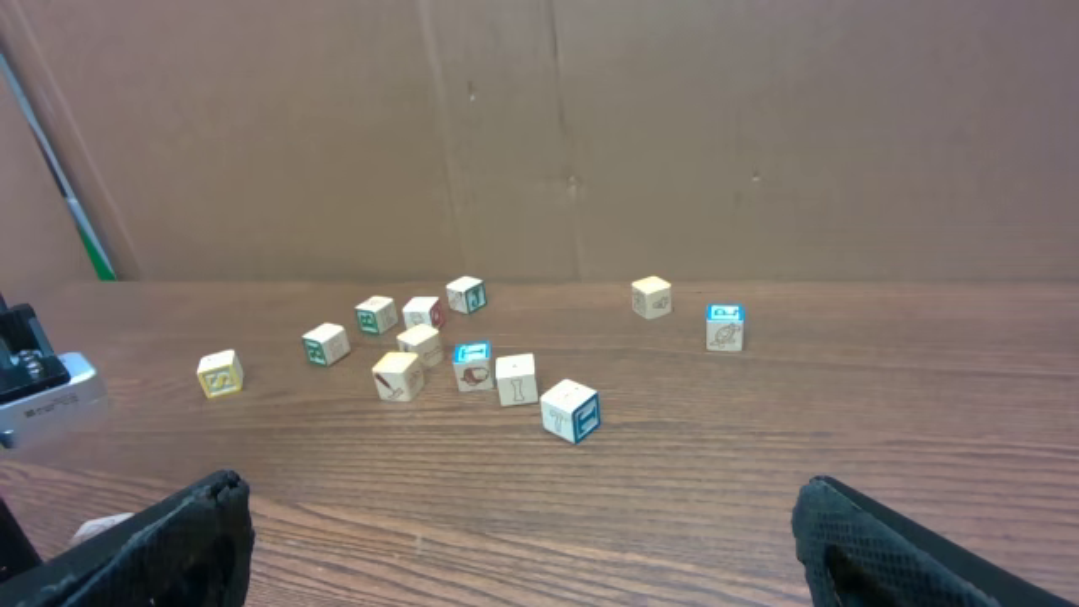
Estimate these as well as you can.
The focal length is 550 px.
need width of the printed cube located at (570, 398)
=> about 1.6 inches
Now find how far the white cube located at (515, 368) is from the printed cube located at (570, 398).
=> about 2.5 inches
Farther one, the green-faced cube located at (376, 312) or the white cube located at (515, 368)?
=> the green-faced cube
